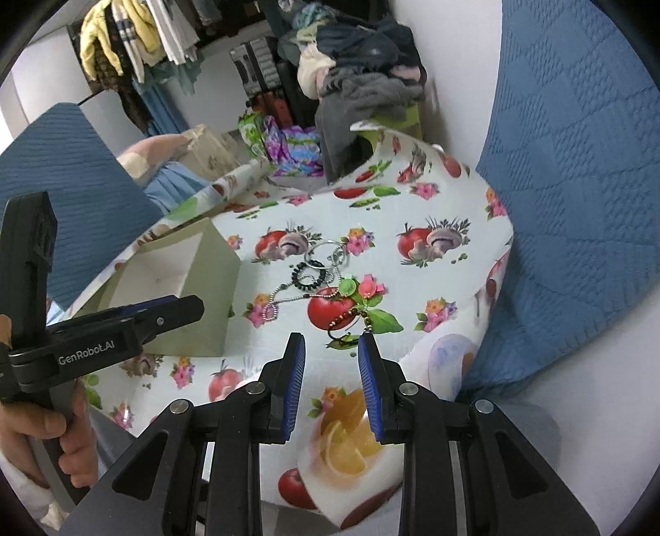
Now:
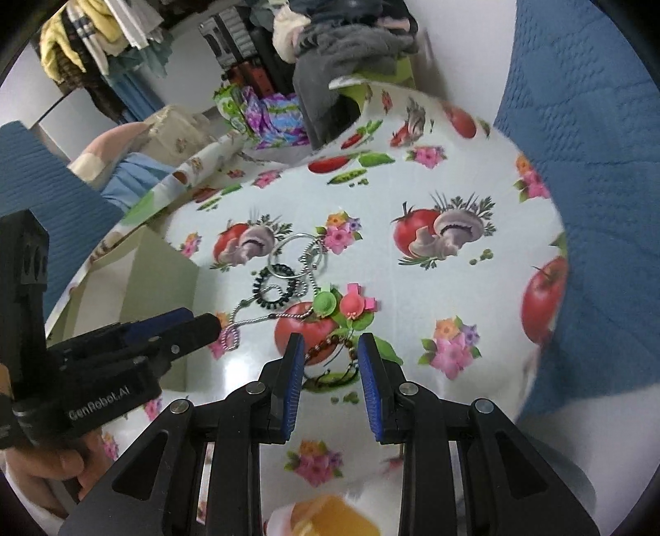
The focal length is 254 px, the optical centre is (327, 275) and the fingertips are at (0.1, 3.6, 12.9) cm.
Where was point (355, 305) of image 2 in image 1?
[369, 288]
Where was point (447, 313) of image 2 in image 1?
[434, 296]
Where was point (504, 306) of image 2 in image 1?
[474, 289]
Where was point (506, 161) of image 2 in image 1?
[480, 193]
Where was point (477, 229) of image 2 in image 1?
[457, 241]
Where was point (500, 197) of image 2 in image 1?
[475, 218]
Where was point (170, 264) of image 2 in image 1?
[222, 253]
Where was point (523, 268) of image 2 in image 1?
[488, 263]
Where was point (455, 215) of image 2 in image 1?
[442, 232]
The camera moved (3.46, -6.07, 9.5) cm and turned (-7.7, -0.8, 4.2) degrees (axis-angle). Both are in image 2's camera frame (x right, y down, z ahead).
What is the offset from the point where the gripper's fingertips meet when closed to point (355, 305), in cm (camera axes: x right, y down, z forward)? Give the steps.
Same point in image 1: (369, 288)
Lens distortion: small
With the camera's turn undone = (369, 288) rotated by (7.7, 0.8, -4.2) degrees = (372, 251)
Parallax in y = 251 − 305 = -54 px
Pixels from centre = 251 − 275 = -24 px
Depth = (focal length × move down − pixels from centre × move ahead) ÷ parallax = (254 × (-6.07) − (-24) × 9.5) ÷ (-54) = (-1541.78 − (-228)) ÷ (-54) = -1313.78 ÷ (-54) = 24.3 cm
Right of the camera = (x − centre x) × depth ÷ focal length = (355 − 327) × 24.3 ÷ 254 = 2.7 cm
Down from the camera = (y − centre y) × depth ÷ focal length = (305 − 275) × 24.3 ÷ 254 = 2.9 cm
From the fingertips = (right, down, depth) − fingertips = (2.7, 2.9, 24.3) − (0.1, 3.6, 12.9) = (2.6, -0.7, 11.4) cm
Between the fingers? no
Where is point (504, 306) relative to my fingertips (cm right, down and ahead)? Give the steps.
Same point in image 1: (474, 289)
Lens distortion: too large to triangulate
Depth ≈ 17.5 cm
Right of the camera ≈ 14.9 cm
Down from the camera ≈ 2.6 cm
From the fingertips = (right, down, depth) − fingertips = (14.9, 2.6, 17.5) − (0.1, 3.6, 12.9) = (14.8, -1.0, 4.6) cm
Between the fingers? no
